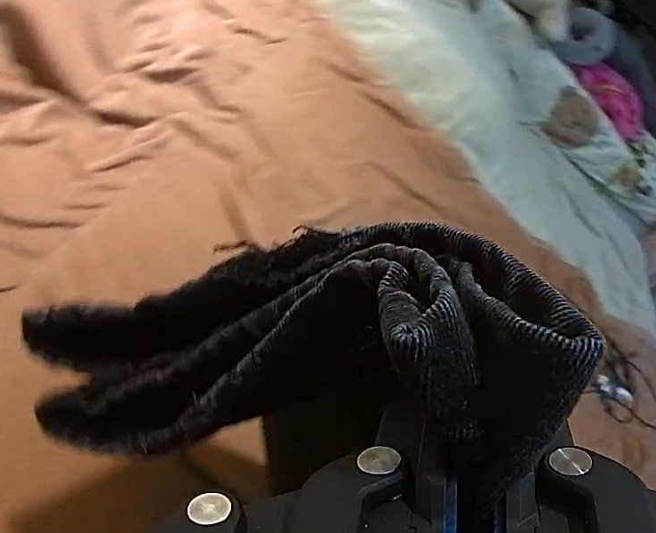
The real-world distance between the surface at (416, 115) and the surface at (491, 114) is approximately 212 millimetres.
Comparing the surface at (612, 82) and the surface at (276, 162), the smaller distance from the camera belongs to the surface at (276, 162).
Comparing how far the surface at (491, 114) and the surface at (508, 77) are from the camera, the farther is the surface at (508, 77).
